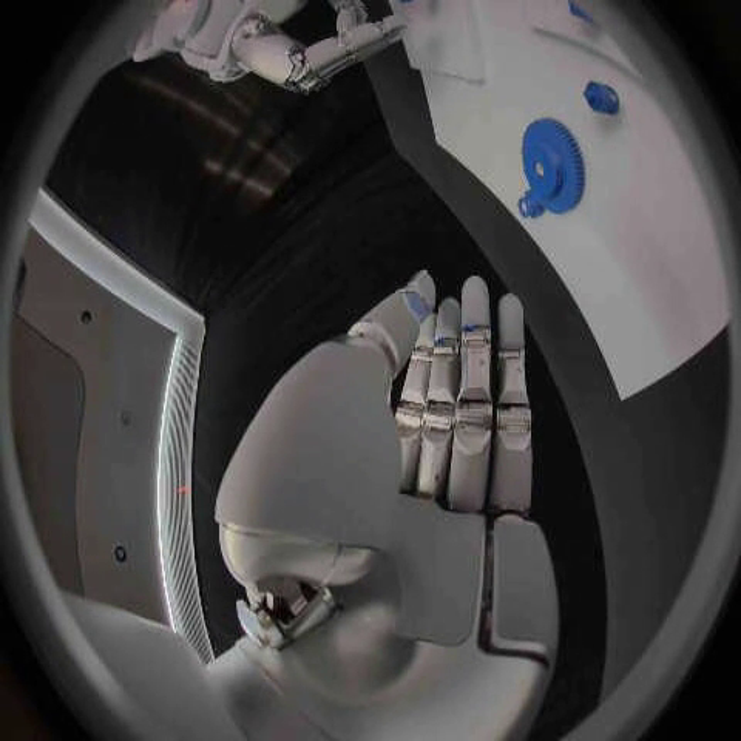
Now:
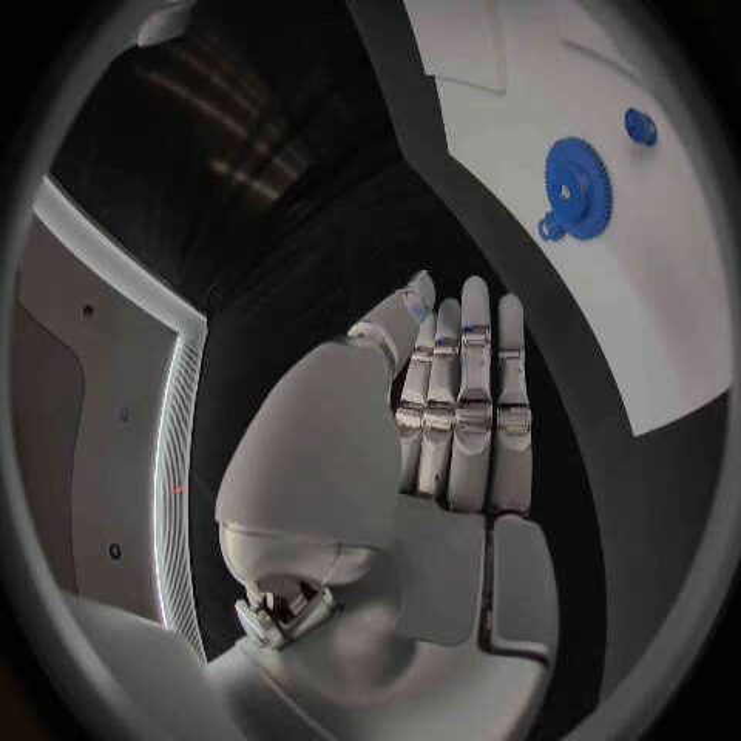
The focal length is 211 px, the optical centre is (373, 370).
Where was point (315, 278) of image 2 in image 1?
[311, 272]
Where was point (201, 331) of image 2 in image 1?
[199, 330]
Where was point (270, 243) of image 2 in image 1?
[266, 239]
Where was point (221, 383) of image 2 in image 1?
[221, 381]
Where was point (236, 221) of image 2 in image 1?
[231, 219]
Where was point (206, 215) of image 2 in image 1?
[200, 215]
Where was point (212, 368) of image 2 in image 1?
[211, 366]
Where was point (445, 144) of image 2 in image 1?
[433, 134]
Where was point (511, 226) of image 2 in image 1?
[497, 208]
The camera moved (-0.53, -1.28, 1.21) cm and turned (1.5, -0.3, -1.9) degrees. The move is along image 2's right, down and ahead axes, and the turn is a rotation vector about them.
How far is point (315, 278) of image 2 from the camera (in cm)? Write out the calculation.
In image 1: (311, 272)
Lens distortion: too large to triangulate
Depth by eye ≈ 101.5 cm
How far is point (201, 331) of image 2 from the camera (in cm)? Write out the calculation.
In image 1: (199, 330)
Lens distortion: too large to triangulate
Depth by eye ≈ 127.7 cm
